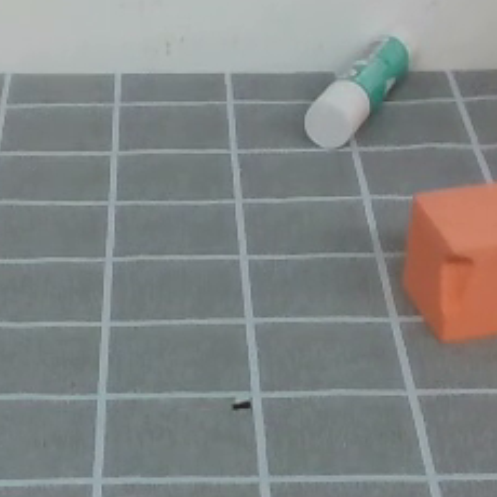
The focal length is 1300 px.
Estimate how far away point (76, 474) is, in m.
0.389
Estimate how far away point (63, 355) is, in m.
0.433
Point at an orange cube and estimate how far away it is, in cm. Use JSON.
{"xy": [482, 245], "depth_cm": 41.6}
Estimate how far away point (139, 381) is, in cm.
42.2
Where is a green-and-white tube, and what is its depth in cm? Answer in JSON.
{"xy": [342, 109], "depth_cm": 52.4}
